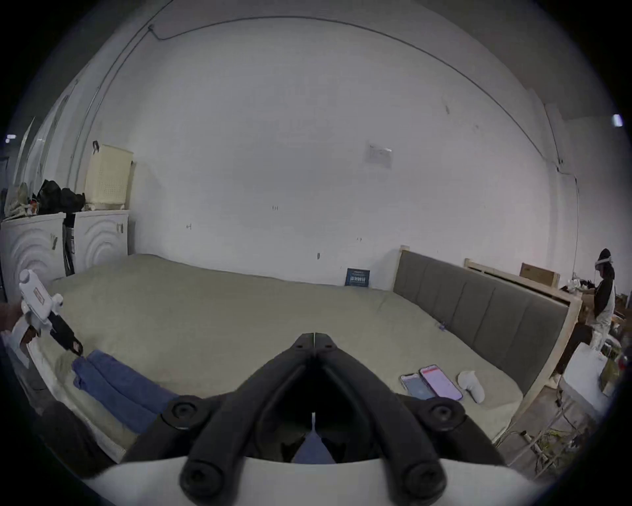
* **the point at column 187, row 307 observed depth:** 60.6 centimetres
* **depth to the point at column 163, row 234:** 113.2 centimetres
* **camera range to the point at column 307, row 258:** 128.0 centimetres
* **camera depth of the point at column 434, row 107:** 118.1 centimetres
